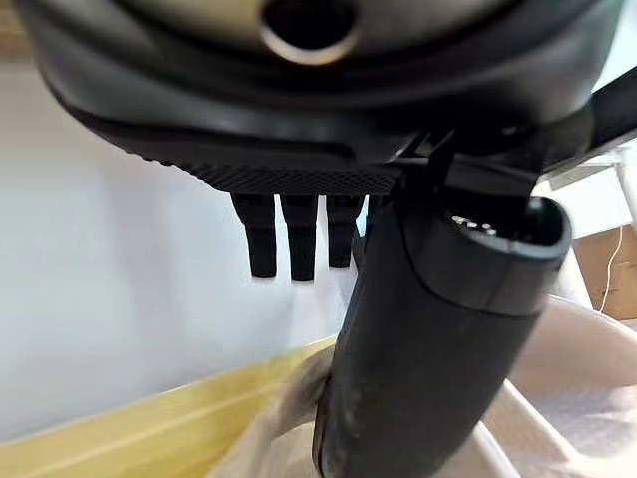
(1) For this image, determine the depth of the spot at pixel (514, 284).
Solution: 5.1 cm.
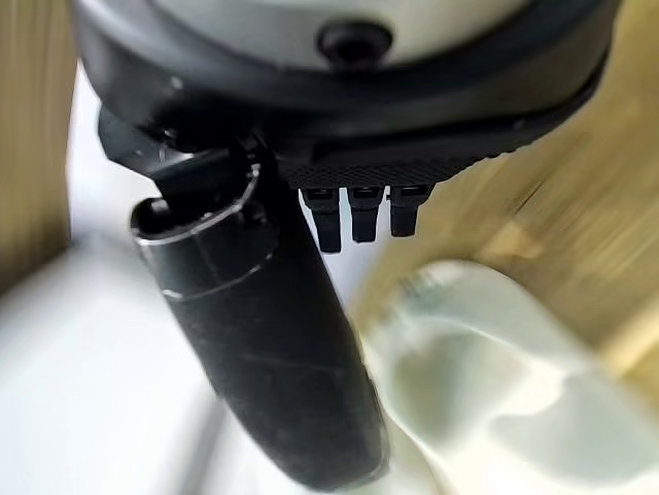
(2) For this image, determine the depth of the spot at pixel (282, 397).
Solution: 6.9 cm.
